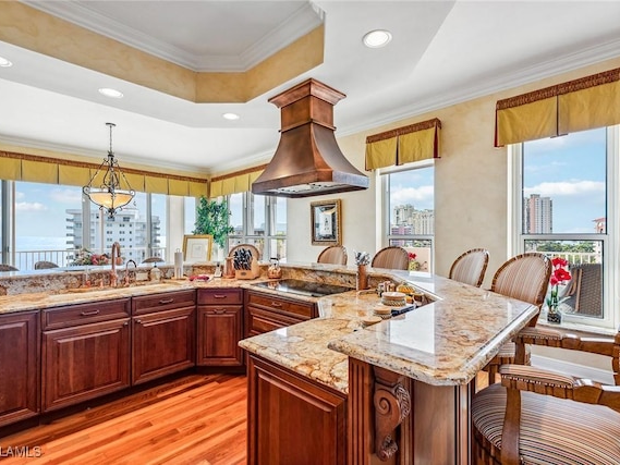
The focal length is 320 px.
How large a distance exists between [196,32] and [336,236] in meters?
3.10

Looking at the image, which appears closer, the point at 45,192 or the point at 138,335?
the point at 138,335

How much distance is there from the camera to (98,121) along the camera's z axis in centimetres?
444

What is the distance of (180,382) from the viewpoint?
9.81 ft

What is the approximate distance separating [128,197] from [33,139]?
2.37 metres

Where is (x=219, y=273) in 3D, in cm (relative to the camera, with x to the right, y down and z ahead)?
(-105, 48, 370)

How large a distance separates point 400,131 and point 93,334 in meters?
3.81

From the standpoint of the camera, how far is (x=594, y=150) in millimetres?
2837

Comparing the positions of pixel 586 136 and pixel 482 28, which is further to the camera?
pixel 586 136

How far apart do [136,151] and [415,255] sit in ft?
17.8

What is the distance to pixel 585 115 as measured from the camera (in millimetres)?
2677

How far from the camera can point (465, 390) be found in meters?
1.15

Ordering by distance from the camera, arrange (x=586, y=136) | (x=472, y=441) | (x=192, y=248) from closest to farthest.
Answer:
(x=472, y=441)
(x=586, y=136)
(x=192, y=248)

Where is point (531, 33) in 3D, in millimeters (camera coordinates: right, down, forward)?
(1749, -1574, 2459)

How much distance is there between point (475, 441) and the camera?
113cm

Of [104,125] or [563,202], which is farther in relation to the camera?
[104,125]

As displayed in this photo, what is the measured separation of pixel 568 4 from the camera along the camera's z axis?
215cm

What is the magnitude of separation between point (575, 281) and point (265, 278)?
308 centimetres

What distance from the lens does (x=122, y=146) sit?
5.73 meters

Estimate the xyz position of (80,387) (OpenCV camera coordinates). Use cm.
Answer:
(-179, 120, 248)

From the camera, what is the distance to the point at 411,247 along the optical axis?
4076 millimetres

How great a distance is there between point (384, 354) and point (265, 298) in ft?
7.21

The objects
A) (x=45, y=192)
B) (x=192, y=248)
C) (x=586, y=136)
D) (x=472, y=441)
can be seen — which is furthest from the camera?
(x=45, y=192)
